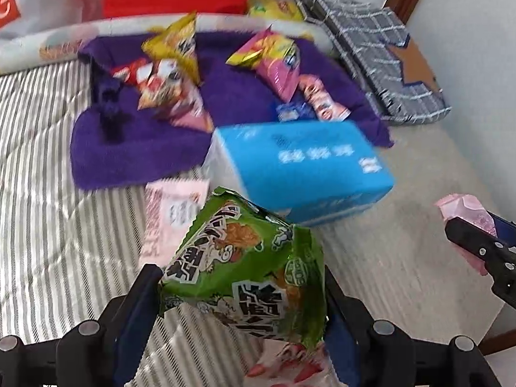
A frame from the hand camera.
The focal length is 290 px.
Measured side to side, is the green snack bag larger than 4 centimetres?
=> yes
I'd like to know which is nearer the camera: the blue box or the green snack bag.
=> the green snack bag
